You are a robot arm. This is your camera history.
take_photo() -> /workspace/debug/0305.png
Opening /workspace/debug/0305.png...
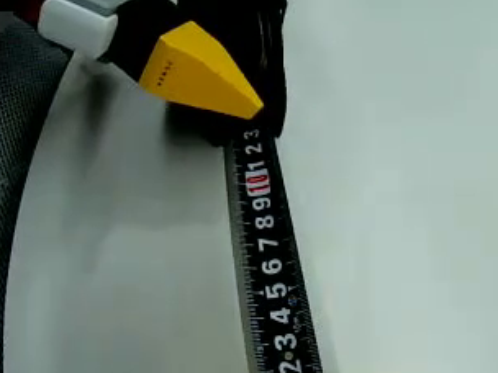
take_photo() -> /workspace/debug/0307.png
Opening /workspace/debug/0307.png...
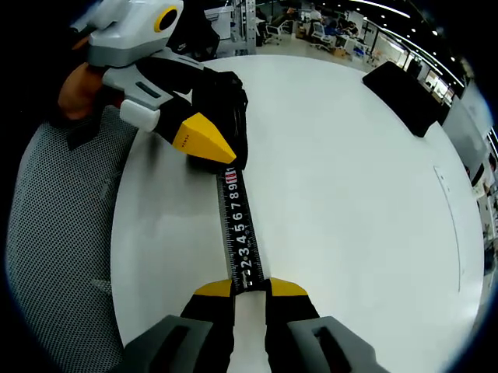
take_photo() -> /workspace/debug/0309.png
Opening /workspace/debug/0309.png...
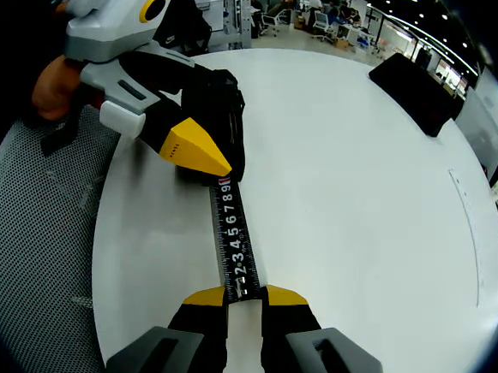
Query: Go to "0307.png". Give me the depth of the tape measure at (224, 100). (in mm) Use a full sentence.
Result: The distance between the lens and the tape measure at (224, 100) is 132 mm.
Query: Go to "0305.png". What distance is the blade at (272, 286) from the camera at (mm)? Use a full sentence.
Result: In camera coordinates, the blade at (272, 286) has a depth of 120 mm.
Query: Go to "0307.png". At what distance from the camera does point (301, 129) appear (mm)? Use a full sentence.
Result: The range from the camera to point (301, 129) is 187 mm.
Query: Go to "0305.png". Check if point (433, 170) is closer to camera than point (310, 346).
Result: No
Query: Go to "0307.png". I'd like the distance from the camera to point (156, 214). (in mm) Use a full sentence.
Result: The photo places point (156, 214) at a depth of 148 mm.
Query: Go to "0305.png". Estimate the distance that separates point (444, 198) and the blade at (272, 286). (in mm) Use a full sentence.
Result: The vector from point (444, 198) to the blade at (272, 286) has a length of 94 mm.
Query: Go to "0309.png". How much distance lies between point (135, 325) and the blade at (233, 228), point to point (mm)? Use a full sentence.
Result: Between point (135, 325) and the blade at (233, 228), the distance is 126 mm.
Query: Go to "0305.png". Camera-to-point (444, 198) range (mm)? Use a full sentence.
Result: The distance from the camera to point (444, 198) is 146 mm.
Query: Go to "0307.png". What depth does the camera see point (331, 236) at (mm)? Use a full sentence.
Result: In camera coordinates, point (331, 236) has a depth of 136 mm.
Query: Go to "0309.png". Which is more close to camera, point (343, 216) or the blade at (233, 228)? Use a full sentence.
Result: Of the two, point (343, 216) and the blade at (233, 228), the one nearest the camera is the blade at (233, 228).
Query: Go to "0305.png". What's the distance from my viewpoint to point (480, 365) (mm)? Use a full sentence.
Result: The distance from the camera to point (480, 365) is 107 mm.
